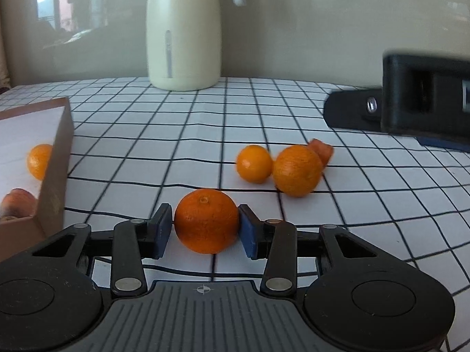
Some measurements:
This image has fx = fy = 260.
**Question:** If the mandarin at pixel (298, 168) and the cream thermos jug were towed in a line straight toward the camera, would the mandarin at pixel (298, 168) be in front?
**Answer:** Yes

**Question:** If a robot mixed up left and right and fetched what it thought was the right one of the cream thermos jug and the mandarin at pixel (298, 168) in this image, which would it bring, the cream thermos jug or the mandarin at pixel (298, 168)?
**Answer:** The cream thermos jug

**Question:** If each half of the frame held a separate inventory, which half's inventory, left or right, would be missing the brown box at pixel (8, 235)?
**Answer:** Right

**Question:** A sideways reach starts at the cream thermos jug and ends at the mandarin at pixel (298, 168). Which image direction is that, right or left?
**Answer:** Right

